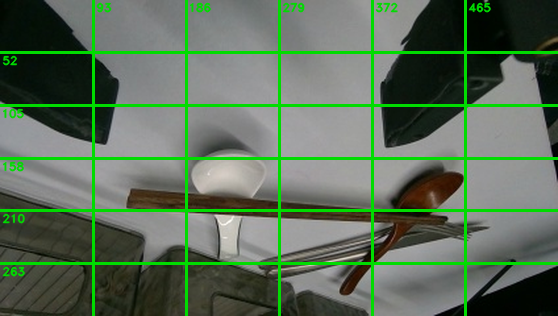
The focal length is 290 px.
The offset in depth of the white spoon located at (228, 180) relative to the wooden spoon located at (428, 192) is -5.0 cm.
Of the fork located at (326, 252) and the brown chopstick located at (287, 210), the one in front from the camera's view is the brown chopstick.
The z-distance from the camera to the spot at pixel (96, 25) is 11.5 cm.
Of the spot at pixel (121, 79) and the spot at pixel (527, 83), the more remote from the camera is the spot at pixel (527, 83).
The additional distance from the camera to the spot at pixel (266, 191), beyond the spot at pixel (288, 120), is 3.6 cm.
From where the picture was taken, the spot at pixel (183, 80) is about 13.7 cm away.
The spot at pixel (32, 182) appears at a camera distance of 15.8 cm.
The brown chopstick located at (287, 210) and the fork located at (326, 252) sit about 9.8 cm from each other.
